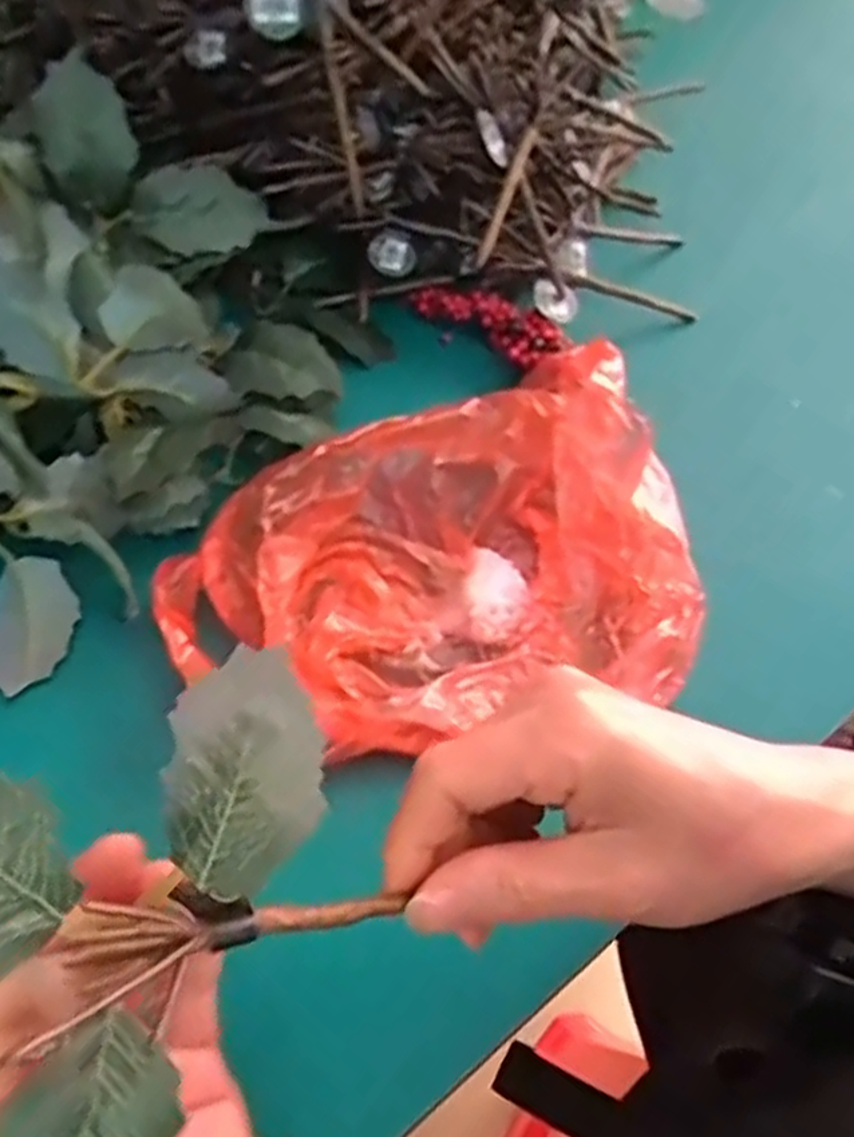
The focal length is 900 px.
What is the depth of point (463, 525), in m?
0.354
